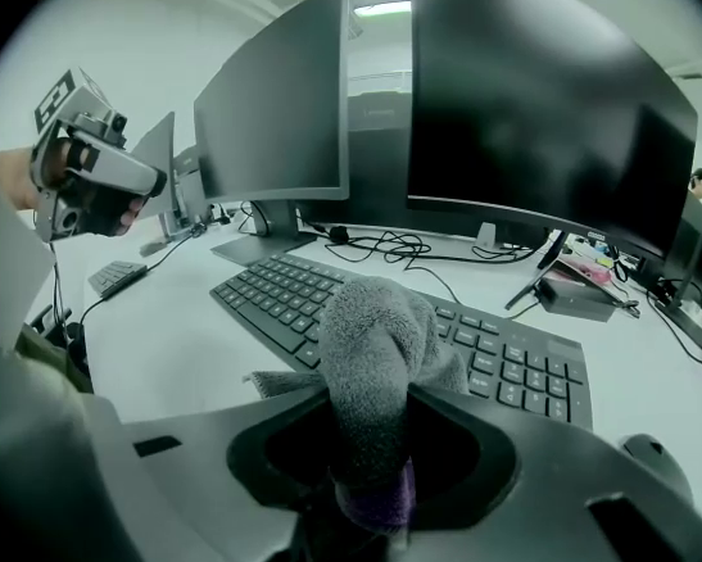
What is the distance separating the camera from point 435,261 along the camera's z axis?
326 millimetres

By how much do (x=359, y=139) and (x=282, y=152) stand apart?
237 mm

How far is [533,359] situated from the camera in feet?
0.35

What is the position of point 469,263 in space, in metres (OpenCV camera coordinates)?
(0.213, -0.034, 0.313)

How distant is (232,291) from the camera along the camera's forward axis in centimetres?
23.8

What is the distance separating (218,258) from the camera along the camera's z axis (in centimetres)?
39.9

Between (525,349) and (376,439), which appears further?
(525,349)

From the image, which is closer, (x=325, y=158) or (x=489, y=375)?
(x=489, y=375)

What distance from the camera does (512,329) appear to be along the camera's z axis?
0.14 m

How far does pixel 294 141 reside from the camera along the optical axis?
0.25 m

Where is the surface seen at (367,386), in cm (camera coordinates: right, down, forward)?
(0.7, 4.9, 8.2)

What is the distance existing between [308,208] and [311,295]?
1.417 ft

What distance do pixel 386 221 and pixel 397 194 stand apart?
0.08 m

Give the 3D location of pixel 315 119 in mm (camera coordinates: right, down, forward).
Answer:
(-51, -210, 216)

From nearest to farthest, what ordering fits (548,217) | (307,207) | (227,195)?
1. (548,217)
2. (227,195)
3. (307,207)

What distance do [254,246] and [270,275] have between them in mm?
206

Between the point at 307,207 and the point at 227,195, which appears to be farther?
the point at 307,207

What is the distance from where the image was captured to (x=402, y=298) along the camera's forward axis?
10.7 centimetres

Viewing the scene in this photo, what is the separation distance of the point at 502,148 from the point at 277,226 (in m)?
0.45

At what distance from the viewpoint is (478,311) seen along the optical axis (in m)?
0.16

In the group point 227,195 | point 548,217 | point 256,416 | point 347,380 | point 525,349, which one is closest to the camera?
point 256,416

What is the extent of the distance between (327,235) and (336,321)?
406mm

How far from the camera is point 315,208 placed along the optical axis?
22.02 inches
